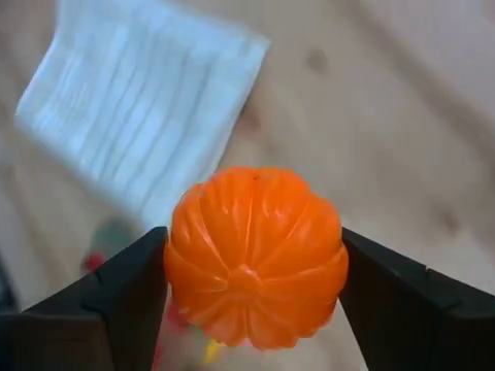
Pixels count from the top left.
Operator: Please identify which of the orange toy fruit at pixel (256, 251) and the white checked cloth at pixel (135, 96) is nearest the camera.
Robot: orange toy fruit
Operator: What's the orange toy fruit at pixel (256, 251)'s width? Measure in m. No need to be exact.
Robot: 0.05
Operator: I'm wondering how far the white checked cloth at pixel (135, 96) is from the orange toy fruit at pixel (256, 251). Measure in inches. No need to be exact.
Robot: 10
